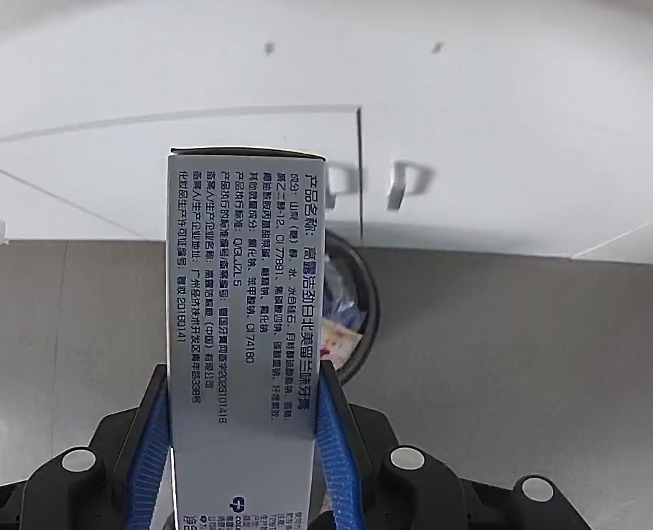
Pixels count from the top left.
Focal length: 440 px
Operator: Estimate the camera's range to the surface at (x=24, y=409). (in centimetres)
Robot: 85.3 centimetres.
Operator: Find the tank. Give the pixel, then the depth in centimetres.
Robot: Not found.
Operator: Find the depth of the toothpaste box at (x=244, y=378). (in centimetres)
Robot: 10.7 centimetres.
